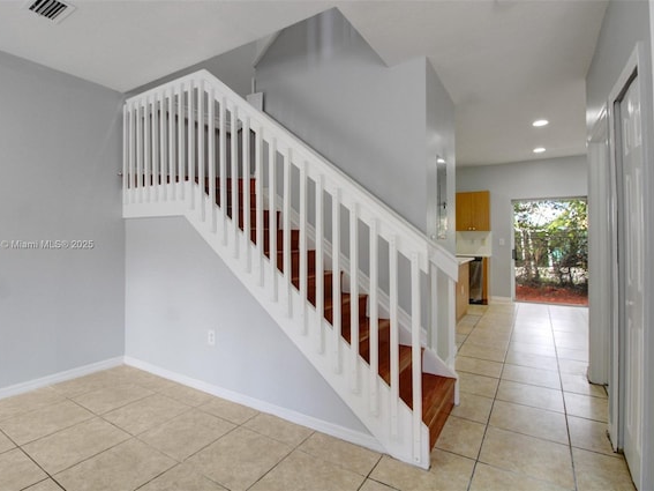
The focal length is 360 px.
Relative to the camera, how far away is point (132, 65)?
9.58 feet

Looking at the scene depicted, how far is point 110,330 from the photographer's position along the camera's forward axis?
3.36 m

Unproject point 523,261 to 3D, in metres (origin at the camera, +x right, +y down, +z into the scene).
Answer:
(3.81, 0.32, 7.19)

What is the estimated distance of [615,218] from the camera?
2.05m

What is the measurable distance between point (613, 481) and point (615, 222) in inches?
52.0

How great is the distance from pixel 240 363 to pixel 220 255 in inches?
31.3

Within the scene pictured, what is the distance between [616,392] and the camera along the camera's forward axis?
2074 millimetres

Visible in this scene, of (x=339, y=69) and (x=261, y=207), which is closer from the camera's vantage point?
(x=261, y=207)

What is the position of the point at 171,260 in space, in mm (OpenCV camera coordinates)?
(-1334, 129, 3051)

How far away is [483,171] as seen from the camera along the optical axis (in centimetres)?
728

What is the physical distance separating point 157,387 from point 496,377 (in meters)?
2.87

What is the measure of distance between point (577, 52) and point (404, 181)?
1618mm

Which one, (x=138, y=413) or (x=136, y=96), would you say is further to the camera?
(x=136, y=96)

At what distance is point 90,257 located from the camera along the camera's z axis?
323 cm

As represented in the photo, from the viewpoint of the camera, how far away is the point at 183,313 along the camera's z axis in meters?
2.94

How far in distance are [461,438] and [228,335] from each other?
5.51ft

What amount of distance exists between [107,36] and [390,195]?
238cm

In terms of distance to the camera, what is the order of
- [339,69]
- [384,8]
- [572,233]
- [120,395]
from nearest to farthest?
[384,8]
[120,395]
[339,69]
[572,233]

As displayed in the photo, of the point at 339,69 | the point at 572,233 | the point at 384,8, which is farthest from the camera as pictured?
the point at 572,233

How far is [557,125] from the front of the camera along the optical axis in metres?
4.71

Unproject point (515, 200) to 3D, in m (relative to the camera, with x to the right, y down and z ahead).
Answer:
(3.58, -0.86, 7.04)

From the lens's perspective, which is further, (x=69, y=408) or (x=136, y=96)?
(x=136, y=96)

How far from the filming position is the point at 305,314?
2272 mm
